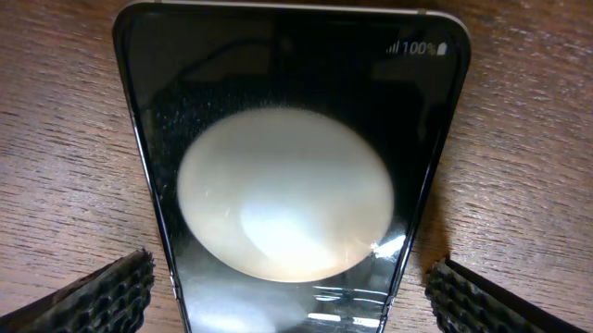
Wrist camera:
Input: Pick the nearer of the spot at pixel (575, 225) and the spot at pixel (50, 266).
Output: From the camera's viewpoint, the closer of the spot at pixel (575, 225) and the spot at pixel (50, 266) is the spot at pixel (575, 225).
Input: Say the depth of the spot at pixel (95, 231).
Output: In this image, the depth of the spot at pixel (95, 231) is roughly 9.9 cm.
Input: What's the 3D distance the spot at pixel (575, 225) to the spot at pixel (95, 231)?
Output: The spot at pixel (95, 231) lies at a distance from the spot at pixel (575, 225) of about 14.7 cm.
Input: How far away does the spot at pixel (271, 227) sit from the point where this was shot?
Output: The spot at pixel (271, 227) is at a depth of 8.3 cm.
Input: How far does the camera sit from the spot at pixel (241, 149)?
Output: The distance between the lens and the spot at pixel (241, 149) is 7.4 cm.
